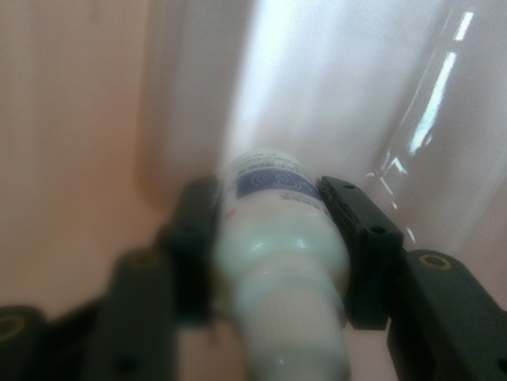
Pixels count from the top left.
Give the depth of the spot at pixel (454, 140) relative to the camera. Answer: Around 13.1 centimeters.
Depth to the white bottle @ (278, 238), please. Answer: Somewhere near 7.3 centimeters.
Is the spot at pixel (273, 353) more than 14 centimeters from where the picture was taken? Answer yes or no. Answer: No
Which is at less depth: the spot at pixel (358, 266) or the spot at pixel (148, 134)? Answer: I'd say the spot at pixel (358, 266).
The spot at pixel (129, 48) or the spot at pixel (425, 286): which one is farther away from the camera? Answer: The spot at pixel (129, 48), I'd say.
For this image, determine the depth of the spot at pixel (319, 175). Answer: 13.9 centimeters, roughly.
